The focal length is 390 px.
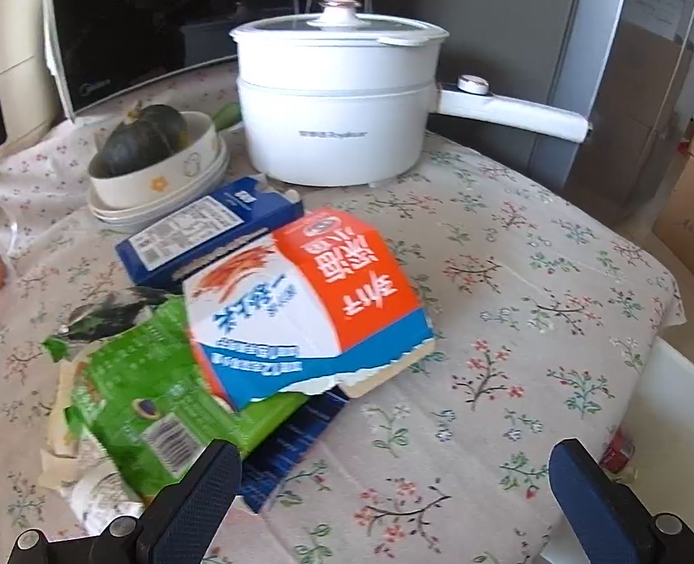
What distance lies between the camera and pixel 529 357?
26.2 centimetres

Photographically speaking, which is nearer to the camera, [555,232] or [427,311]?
[427,311]

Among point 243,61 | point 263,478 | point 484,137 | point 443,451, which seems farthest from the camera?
point 484,137

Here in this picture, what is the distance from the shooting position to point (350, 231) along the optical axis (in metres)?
0.239

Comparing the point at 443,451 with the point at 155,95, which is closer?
the point at 443,451

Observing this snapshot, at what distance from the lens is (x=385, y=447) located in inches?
8.64

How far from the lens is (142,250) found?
1.010 ft

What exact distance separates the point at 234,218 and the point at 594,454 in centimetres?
34.1

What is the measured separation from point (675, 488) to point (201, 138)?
0.692 metres

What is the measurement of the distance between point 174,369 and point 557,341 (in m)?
0.277

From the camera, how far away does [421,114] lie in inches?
15.34

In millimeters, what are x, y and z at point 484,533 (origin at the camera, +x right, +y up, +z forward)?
(75, -141, 175)

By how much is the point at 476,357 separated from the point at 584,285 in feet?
0.500

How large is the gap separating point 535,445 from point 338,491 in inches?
5.11

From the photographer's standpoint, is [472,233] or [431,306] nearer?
[431,306]

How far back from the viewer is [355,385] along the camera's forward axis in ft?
0.718

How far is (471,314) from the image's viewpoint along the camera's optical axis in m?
0.293

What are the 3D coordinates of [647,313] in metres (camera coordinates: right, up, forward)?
(0.287, -0.021, 0.291)

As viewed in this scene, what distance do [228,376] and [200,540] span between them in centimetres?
12.7

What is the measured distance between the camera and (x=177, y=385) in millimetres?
203

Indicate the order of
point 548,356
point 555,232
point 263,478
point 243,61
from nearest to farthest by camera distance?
point 263,478, point 548,356, point 243,61, point 555,232

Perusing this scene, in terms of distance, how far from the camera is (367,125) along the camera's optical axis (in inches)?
14.11

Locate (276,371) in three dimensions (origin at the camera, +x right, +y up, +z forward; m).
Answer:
(-0.039, -0.047, 0.202)
